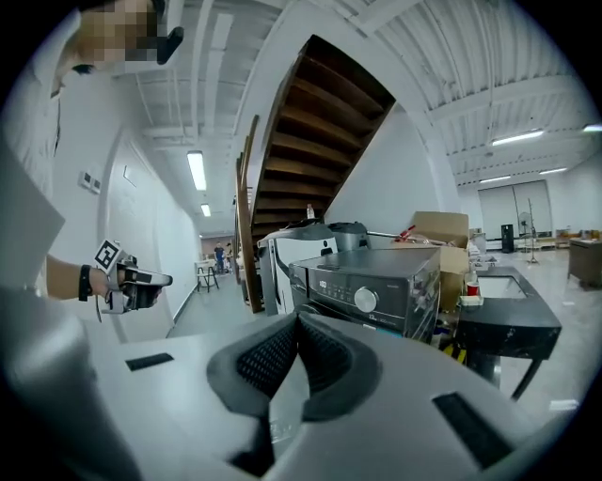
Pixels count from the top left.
closer to camera: the dial located at 365,299 or the wooden staircase located at 310,122?
=> the dial
how far is it the dial located at 365,299 to the wooden staircase located at 310,122
=> 153cm
which is deeper the point at 267,182 or the point at 322,209
=> the point at 322,209
Checking: how far is the point at 397,190 from my camera right now?
=> 141cm
Between the point at 340,203 and the point at 410,237, which is nearer the lens?
=> the point at 410,237
How far does the camera sit from the point at 378,130?
=> 136cm
